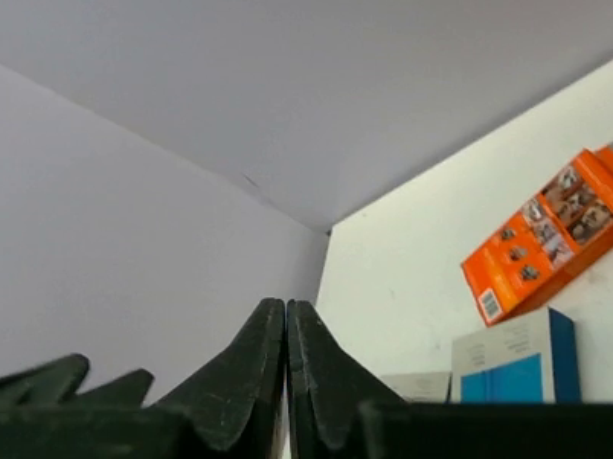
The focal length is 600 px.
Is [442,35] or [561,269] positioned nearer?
[561,269]

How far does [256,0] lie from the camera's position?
675mm

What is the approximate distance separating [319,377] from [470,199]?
27.00 inches

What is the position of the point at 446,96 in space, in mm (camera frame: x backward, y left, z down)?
(-745, -172, -164)

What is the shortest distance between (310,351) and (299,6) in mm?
628

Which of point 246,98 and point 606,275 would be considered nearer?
point 606,275

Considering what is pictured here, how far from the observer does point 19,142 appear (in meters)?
0.819

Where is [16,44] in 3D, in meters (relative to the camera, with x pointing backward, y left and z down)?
(-0.802, 0.397, -0.252)

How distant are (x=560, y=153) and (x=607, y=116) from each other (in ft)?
0.190

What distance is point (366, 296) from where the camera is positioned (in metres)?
0.841

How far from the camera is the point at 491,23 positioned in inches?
25.40

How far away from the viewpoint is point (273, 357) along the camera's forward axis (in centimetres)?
10.4

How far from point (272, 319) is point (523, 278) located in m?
0.495

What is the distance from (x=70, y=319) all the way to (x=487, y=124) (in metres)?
0.596

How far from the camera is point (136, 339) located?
2.688 feet

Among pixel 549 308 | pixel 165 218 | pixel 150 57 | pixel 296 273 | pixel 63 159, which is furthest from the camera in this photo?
pixel 296 273

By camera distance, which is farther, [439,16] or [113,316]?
[113,316]

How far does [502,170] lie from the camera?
0.716 meters

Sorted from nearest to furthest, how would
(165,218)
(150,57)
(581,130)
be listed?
(581,130) → (150,57) → (165,218)

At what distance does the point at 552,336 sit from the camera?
50.4cm

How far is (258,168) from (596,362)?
588mm

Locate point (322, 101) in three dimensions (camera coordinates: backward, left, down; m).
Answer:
(-0.795, -0.021, -0.169)

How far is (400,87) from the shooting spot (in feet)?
2.452
